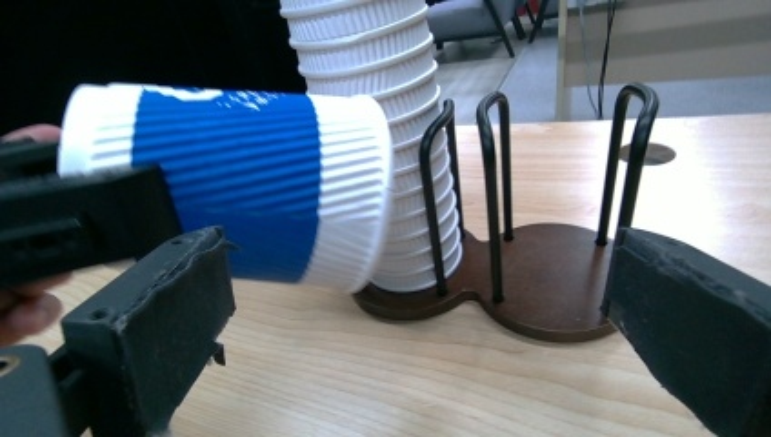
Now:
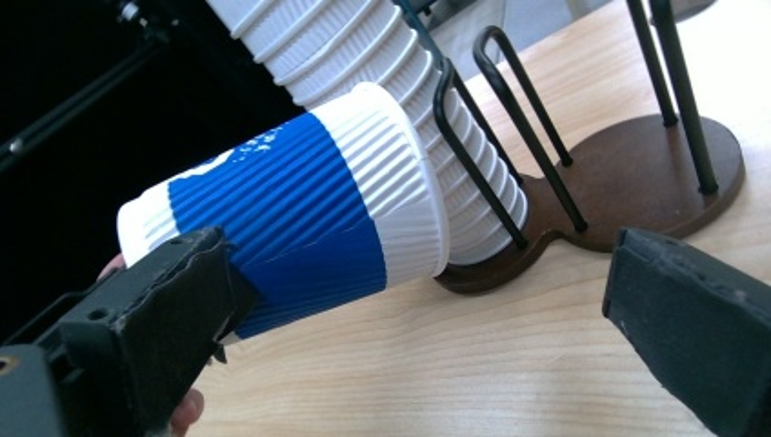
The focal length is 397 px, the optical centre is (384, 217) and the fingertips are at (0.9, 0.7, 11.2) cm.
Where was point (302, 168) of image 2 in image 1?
[279, 143]
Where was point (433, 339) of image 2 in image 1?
[326, 345]
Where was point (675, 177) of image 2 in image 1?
[587, 289]
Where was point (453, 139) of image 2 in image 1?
[427, 173]
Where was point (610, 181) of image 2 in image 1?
[536, 269]
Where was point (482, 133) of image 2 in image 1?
[451, 179]
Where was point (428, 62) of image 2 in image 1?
[435, 96]
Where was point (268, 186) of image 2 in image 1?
[240, 143]
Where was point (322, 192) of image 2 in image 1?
[287, 173]
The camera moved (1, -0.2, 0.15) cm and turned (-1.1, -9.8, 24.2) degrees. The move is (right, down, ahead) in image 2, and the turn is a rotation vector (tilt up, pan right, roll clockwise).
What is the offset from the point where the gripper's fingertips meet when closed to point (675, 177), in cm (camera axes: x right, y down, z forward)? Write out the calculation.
Match in image 1: (587, 289)
Lens distortion: small, but the shift is too small to rely on once the turn is undone
Depth by eye ≈ 22.3 cm
Right of the camera ≈ 16.6 cm
Down from the camera ≈ -2.3 cm
Offset = (right, down, depth) − fingertips = (16.6, -2.3, 22.3) − (0.9, 0.7, 11.2) = (15.7, -3.0, 11.1) cm
Between the fingers? no
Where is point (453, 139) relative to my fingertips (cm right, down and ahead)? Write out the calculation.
Match in image 1: (427, 173)
Lens distortion: small
Without the rotation = (427, 173) rotated by (1.1, 9.8, -24.2) degrees = (471, 135)
Disparity in x = 471 − 453 = 18 px
Pixels from centre = 471 − 384 = 87 px
Depth = (focal length × move right − pixels from centre × move ahead) / disparity = (397 × 1 − 87 × 0.15) / 18 = (397 − 13.05) / 18 = 383.95 / 18 = 21.3 cm
Right of the camera = (x − centre x) × depth / focal length = (453 − 384) × 21.3 / 397 = 3.7 cm
Down from the camera = (y − centre y) × depth / focal length = (139 − 217) × 21.3 / 397 = -4.2 cm
Offset = (right, down, depth) − fingertips = (3.7, -4.2, 21.3) − (0.9, 0.7, 11.2) = (2.8, -4.9, 10.1) cm
Between the fingers? no
